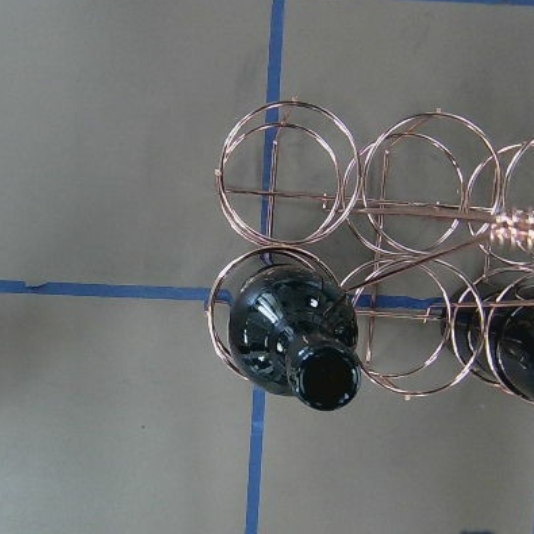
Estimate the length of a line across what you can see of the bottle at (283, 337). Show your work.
True size ≈ 6.8 cm
Edges: (229, 337), (356, 337)
Size in pixels = 356 − 229 = 127 px
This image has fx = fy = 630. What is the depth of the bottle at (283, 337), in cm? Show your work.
Distance = focal length × true size / size in pixels = 630 × 6.8 / 127 = 33.7 cm
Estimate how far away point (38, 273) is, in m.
0.497
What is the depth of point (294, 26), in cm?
48.3
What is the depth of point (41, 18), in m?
0.481
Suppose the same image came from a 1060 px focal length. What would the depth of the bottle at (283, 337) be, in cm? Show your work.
Distance = focal length × true size / size in pixels = 1060 × 6.8 / 127 = 56.8 cm
